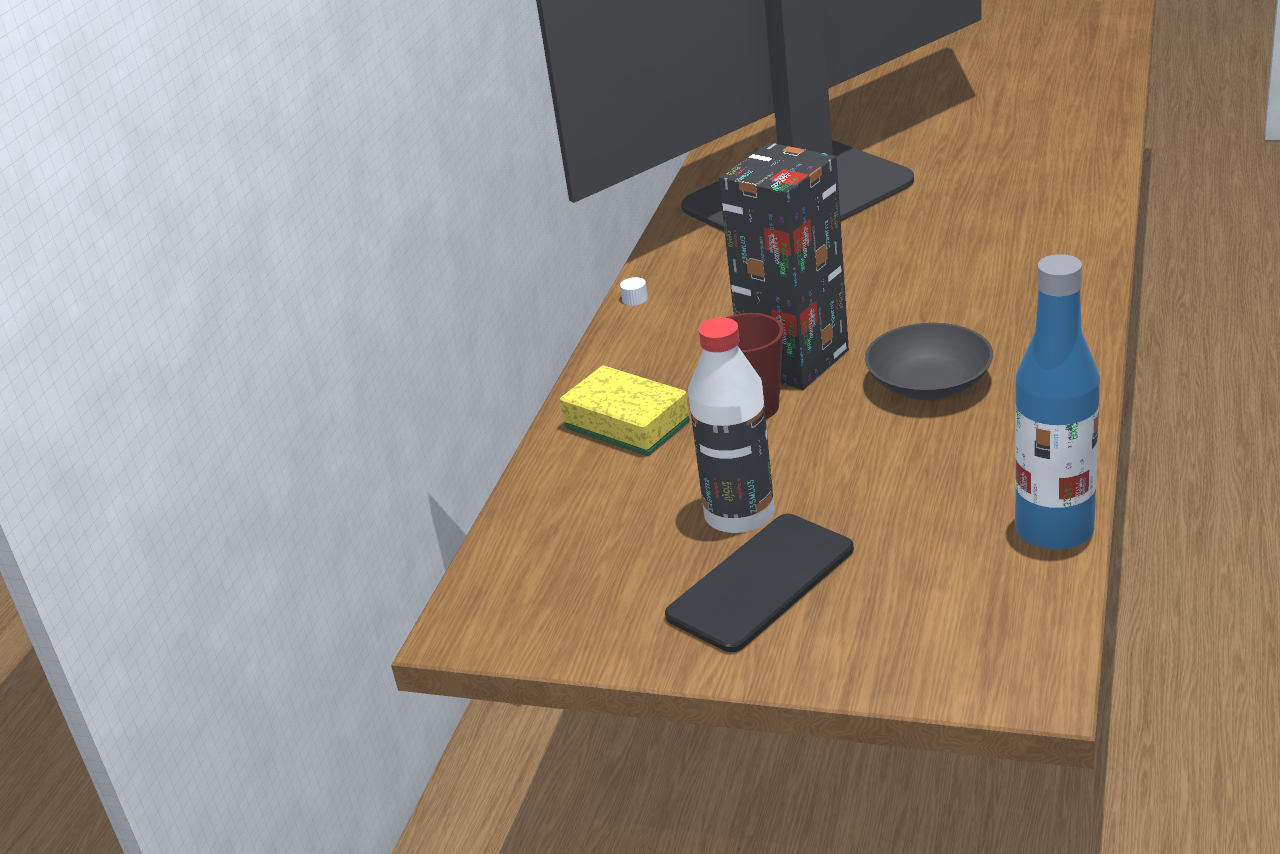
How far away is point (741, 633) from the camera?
3.946ft

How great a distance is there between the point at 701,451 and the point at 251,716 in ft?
2.020

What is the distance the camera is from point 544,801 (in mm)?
1996

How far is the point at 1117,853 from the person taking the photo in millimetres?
1822

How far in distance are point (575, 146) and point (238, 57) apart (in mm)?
328

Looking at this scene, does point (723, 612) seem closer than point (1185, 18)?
Yes

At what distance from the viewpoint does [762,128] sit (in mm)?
1965

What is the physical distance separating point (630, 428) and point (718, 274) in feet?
1.046

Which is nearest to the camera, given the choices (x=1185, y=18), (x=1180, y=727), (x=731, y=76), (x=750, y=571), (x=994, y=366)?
(x=750, y=571)

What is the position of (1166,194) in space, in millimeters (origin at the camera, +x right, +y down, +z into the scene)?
(994, -439, 3085)

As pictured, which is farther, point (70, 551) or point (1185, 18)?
point (1185, 18)

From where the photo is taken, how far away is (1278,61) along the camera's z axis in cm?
311.8

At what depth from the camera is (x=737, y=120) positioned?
5.583ft

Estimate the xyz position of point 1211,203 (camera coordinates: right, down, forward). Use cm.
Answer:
(106.1, -41.5, 303.4)

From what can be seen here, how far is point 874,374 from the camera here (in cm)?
143.1

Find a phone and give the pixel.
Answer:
(758, 582)

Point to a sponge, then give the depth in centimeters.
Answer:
(625, 410), 142.5 centimeters

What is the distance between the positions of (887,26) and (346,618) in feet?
2.894

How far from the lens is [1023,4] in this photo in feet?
7.193
